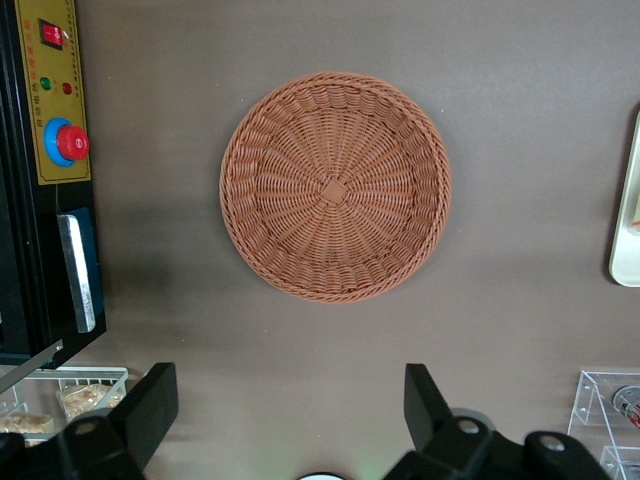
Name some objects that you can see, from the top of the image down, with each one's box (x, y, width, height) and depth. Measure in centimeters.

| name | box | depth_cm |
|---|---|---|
| round wicker basket | [220, 72, 231, 231] | 53.1 |
| white wire basket | [0, 366, 129, 78] | 65.0 |
| clear plastic food package | [57, 383, 67, 38] | 60.8 |
| clear plastic food package | [0, 412, 55, 22] | 54.5 |

